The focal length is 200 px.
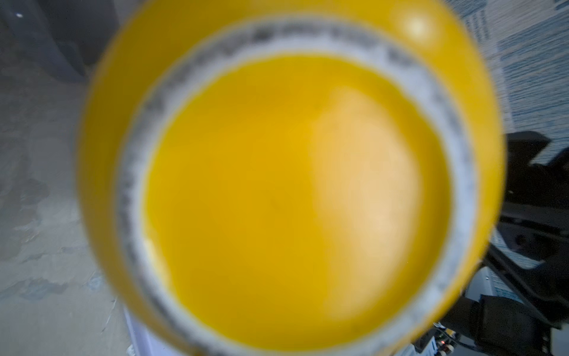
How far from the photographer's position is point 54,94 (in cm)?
17.1

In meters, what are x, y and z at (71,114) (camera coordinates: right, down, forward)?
(-0.178, -0.047, 0.176)

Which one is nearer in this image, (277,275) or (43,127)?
(277,275)

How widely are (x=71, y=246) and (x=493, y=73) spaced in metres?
0.818

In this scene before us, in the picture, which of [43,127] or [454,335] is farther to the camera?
[454,335]

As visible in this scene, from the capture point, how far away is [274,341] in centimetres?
5.2

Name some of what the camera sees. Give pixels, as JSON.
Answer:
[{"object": "yellow mug", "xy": [295, 190]}]

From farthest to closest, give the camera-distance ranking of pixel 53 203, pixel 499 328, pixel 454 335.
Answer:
pixel 454 335 > pixel 499 328 > pixel 53 203

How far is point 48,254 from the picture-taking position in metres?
0.161

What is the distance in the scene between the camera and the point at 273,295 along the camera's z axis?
0.048 metres

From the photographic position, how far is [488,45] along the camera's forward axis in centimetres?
47.7

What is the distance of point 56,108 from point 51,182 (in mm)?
60

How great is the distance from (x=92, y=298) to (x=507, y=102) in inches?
31.95

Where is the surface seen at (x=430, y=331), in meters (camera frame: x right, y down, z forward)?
(0.310, 0.292, 0.390)

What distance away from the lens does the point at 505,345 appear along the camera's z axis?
11.86 inches

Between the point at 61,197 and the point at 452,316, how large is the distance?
0.596 metres

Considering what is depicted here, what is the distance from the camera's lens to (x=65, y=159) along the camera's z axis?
0.561ft

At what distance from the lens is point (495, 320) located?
1.044ft
